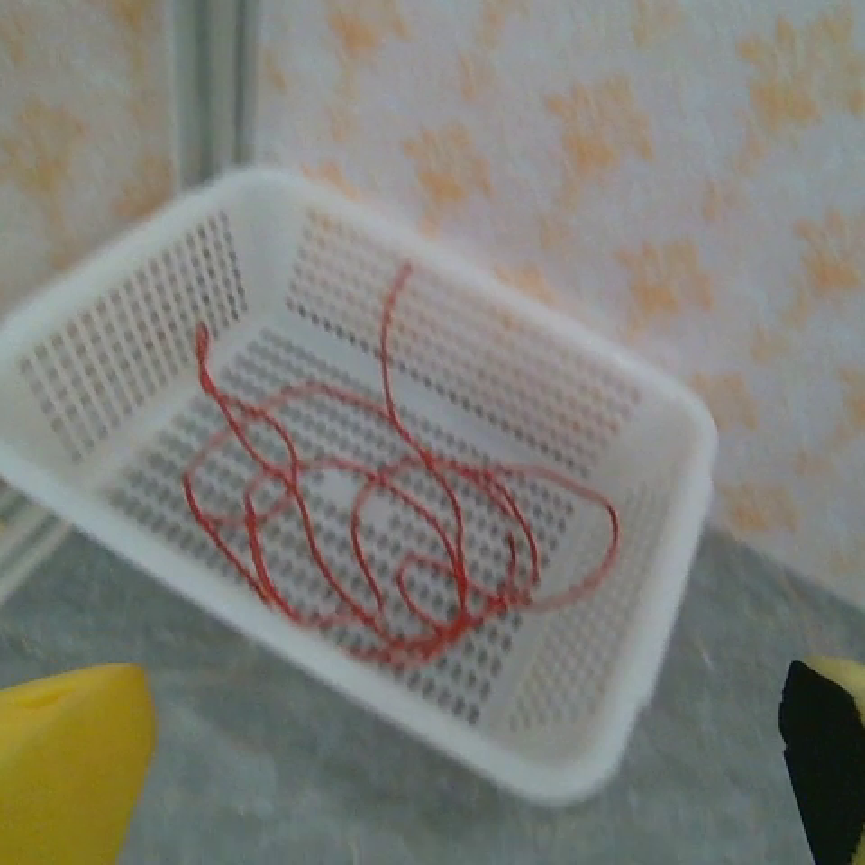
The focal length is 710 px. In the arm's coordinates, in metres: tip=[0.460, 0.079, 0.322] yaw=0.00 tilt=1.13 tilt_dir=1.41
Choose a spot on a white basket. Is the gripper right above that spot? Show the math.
White basket: at (78, 400)
Going straight down, the gripper lands: below the image
Offset right in the image ≈ -0.141 m
Offset up in the image ≈ 0.221 m
Image right, in the arm's axes = (cos(yaw), sin(yaw)) = (cos(0.00), sin(0.00)) = (1.000, 0.000)
Image up, in the arm's axes = (-sin(yaw), cos(yaw)) = (0.000, 1.000)
Move = offset right × image right + offset up × image up = -0.141 × (1.000, 0.000) + 0.221 × (0.000, 1.000) = (-0.141, 0.221) m
New position = tip + move = (0.460, 0.079) + (-0.141, 0.221) = (0.319, 0.300) m
Distance to move = √((-0.141)² + 0.221²) = 0.262 m
Lined up (within 0.02 m)? 0.262 ≥ 0.02, so no
